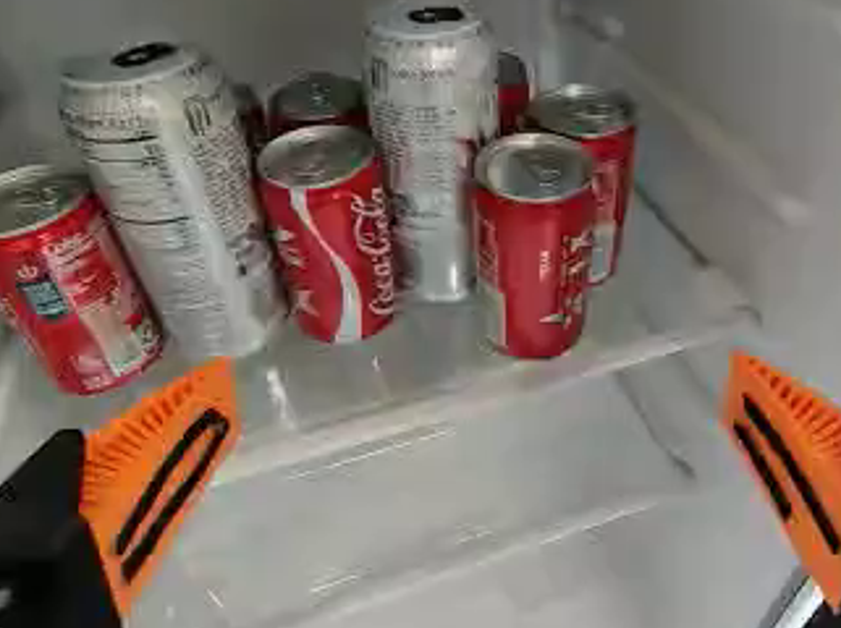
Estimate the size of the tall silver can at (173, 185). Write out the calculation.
Actual span ~ 15.0 cm
Opposite edges: (128, 49), (230, 354)
Span in pixels = sqrt((230 - 128)**2 + (354 - 49)**2) = 322 px
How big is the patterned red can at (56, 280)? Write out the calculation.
Actual span ~ 11.0 cm
Opposite edges: (3, 173), (109, 386)
Span in pixels = sqrt((109 - 3)**2 + (386 - 173)**2) = 238 px
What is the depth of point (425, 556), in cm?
42.3
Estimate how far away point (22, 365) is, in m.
0.337
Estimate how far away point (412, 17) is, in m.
0.287
